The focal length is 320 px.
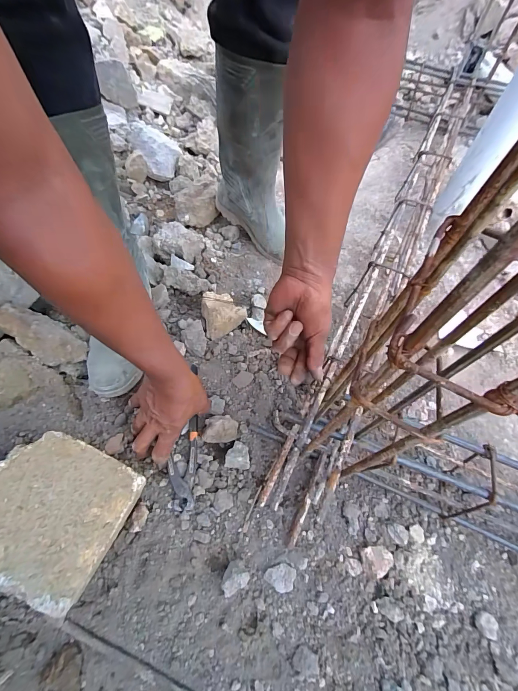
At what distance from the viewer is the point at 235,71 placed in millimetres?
501

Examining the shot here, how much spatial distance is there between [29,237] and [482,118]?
144.5cm

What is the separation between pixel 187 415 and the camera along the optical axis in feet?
1.491

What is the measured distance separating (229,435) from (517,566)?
0.457 m

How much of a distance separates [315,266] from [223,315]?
26.2 cm

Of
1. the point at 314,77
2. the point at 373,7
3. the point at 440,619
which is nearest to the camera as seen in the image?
the point at 373,7

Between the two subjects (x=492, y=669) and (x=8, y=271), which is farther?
(x=8, y=271)

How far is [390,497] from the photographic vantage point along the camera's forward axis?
50.1 centimetres

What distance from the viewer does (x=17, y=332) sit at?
1.569ft

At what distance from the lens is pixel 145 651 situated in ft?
1.177

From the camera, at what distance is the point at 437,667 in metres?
0.403

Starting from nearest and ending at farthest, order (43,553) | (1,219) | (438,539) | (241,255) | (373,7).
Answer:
(1,219)
(373,7)
(43,553)
(438,539)
(241,255)

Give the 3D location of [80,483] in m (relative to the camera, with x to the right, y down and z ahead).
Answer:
(-0.215, 0.166, 0.376)

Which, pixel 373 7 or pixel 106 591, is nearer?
pixel 373 7

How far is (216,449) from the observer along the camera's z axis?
51.4cm

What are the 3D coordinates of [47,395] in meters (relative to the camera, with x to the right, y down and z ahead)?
(-0.329, 0.078, 0.486)

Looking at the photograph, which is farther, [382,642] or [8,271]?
[8,271]

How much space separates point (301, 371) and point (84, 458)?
29.7 centimetres

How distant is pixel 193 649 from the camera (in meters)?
0.365

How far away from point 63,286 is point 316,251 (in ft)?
0.878

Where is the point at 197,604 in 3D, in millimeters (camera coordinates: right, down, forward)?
(-76, 321, 387)

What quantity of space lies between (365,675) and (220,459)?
31.3 cm

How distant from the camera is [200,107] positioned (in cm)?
94.8
